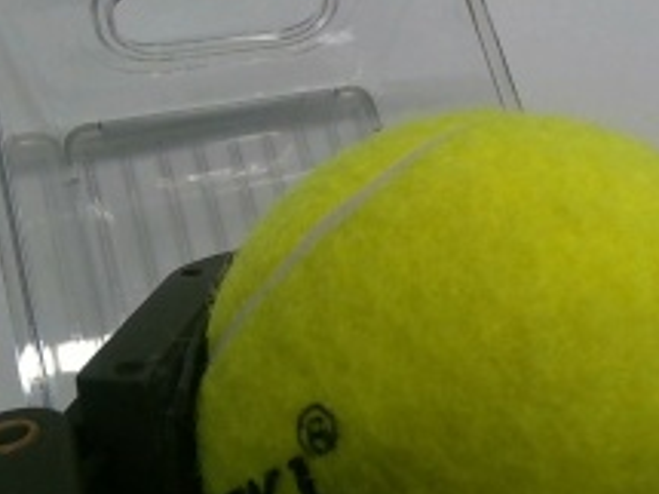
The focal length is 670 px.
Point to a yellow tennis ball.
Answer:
(504, 394)

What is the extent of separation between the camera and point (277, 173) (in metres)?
0.20

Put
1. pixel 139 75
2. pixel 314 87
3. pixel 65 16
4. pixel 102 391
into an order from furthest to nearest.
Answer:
pixel 314 87 > pixel 139 75 > pixel 65 16 > pixel 102 391

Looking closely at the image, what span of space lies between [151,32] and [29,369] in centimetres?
10.7

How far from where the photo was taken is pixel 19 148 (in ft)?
0.64

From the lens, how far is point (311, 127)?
21.1cm

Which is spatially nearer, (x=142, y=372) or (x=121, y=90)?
(x=142, y=372)

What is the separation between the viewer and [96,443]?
0.07m

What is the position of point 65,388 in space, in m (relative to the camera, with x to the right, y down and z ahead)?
(-0.068, 0.037, 0.179)

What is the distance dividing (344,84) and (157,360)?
0.16 meters

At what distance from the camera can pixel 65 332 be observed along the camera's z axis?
18.5cm

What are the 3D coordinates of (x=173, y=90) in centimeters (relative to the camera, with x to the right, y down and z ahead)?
(-4.6, -4.6, 20.7)

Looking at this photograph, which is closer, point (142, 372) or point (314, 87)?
point (142, 372)

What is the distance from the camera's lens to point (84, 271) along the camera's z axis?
190 mm

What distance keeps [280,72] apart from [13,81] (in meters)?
0.07

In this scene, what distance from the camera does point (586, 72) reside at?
0.23 metres

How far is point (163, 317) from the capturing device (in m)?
0.09

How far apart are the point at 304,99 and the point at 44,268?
0.09 meters
